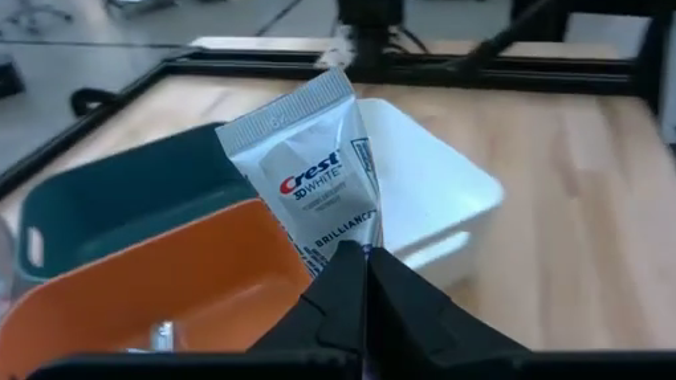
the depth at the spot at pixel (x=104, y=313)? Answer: Close to 30.5 cm.
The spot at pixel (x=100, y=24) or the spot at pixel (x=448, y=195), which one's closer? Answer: That would be the spot at pixel (x=448, y=195).
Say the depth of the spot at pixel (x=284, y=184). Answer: Close to 10.6 cm.
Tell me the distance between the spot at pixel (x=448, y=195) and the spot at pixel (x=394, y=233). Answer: Looks like 6.0 cm.
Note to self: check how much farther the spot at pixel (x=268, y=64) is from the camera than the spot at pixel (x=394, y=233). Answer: by 29.3 cm
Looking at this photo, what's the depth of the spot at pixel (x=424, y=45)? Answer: About 70.7 cm.
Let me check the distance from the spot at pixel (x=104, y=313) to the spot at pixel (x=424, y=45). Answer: 60.5 cm
